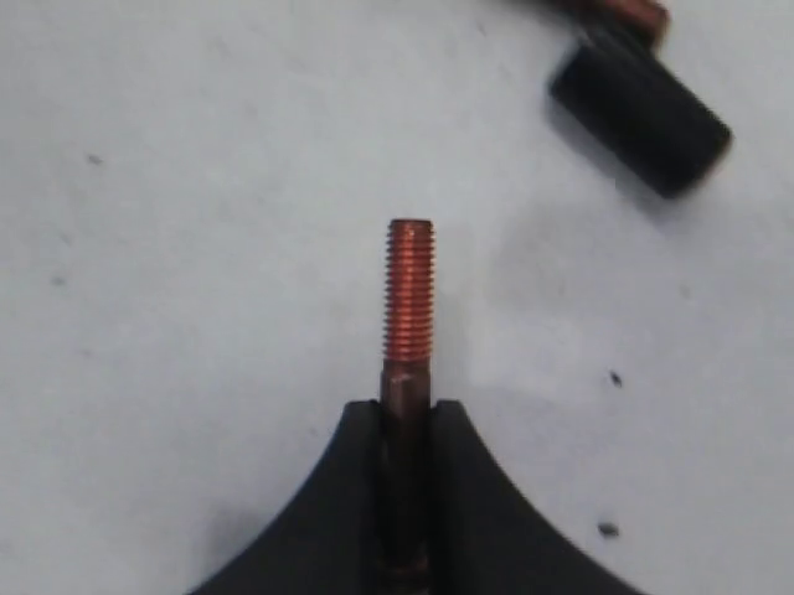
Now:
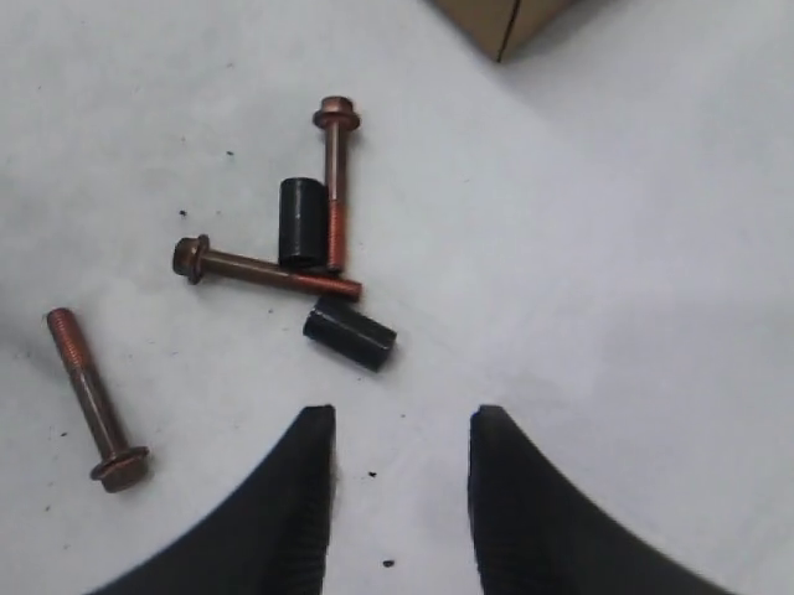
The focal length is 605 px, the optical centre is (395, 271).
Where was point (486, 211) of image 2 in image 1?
out of view
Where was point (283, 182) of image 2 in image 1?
out of view
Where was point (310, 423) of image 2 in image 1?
on the gripper
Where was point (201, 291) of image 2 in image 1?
out of view
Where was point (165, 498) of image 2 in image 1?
[180, 300]
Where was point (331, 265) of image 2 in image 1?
out of view
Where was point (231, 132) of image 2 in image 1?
out of view
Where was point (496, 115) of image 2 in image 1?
out of view
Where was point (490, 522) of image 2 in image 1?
on the gripper
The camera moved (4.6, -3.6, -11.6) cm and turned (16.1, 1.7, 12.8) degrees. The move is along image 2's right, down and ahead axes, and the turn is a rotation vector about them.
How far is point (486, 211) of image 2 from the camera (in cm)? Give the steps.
In image 1: out of view, so can't triangulate
Depth: about 27.2 cm
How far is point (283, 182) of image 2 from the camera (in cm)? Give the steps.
In image 1: out of view, so can't triangulate
Depth: about 25.6 cm
